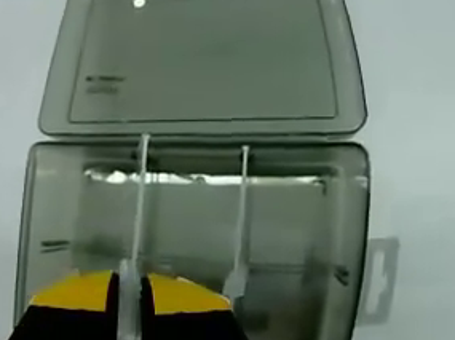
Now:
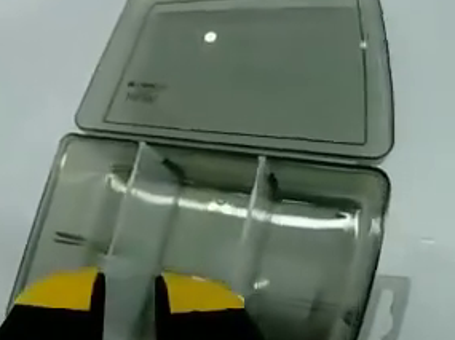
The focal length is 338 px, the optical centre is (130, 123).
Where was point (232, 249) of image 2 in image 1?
[219, 235]
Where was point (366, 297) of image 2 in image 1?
[361, 260]
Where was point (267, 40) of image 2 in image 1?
[224, 19]
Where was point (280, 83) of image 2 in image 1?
[243, 63]
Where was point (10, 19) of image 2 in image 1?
out of view
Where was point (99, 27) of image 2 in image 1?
[41, 19]
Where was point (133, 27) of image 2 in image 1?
[80, 18]
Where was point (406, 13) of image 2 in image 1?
out of view
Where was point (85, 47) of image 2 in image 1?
[29, 41]
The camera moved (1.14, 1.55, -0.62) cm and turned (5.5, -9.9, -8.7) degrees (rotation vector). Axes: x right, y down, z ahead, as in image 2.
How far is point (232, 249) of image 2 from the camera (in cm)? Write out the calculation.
Same point in image 1: (219, 235)
Lens distortion: too large to triangulate
Estimated depth ≈ 15.6 cm
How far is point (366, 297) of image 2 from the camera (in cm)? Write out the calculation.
Same point in image 1: (361, 260)
Lens distortion: too large to triangulate
Estimated depth ≈ 8.5 cm
